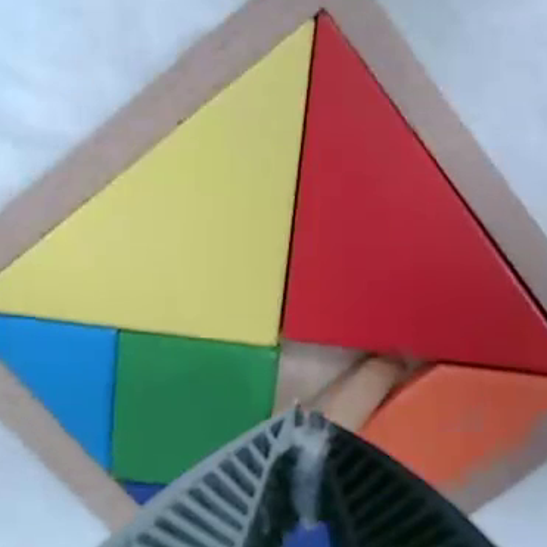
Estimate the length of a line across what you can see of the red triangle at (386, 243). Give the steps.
Actual size ≈ 4.7 cm
Opposite edges: (283, 319), (456, 193)
Size in pixels = √((456 - 283)² + (319 - 193)²) = 214 px
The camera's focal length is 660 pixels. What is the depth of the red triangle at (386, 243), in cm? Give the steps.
Depth = focal length × actual size / size in pixels = 660 × 4.7 / 214 = 14.5 cm
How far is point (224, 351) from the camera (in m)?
0.15
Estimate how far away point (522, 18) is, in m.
0.14
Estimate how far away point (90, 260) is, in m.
0.15
